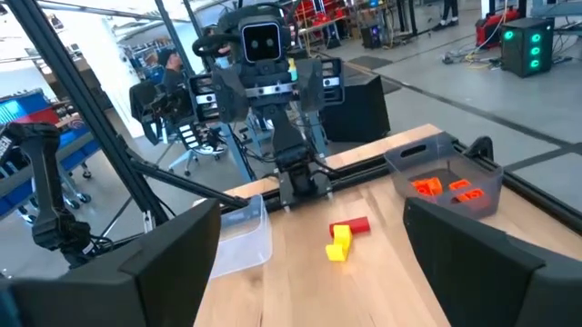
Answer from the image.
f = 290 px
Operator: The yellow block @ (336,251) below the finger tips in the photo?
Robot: Yes.
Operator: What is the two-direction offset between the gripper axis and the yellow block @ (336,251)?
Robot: 70 mm to the right, 265 mm down.
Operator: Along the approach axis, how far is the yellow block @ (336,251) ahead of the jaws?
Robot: Roughly 321 mm.
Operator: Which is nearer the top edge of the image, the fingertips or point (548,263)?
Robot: The fingertips.
